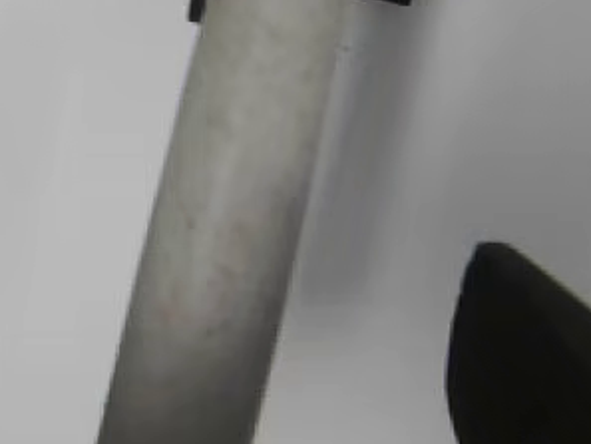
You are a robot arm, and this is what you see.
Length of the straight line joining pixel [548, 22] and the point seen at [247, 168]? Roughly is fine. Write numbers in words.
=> One hundred sixty-two millimetres
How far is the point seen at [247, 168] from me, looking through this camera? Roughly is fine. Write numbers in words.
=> One hundred eight millimetres
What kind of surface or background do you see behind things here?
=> It's a plain, smooth, pale grey surface.
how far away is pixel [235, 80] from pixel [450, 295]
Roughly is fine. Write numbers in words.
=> One hundred seventy-eight millimetres
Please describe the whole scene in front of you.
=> A long, mottled grey object with straight sides runs at a slant from the top of the view to the bottom left, with small black parts at its top end. A soft shadow falls beside it on a plain, pale grey background. A dark, rounded shape, probably one of my gripper's fingers, comes in at the lower right.
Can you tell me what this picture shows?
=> It's a blurry close-up of a long, greyish cylinder-like object against a pale background, with a dark shape at the right edge.
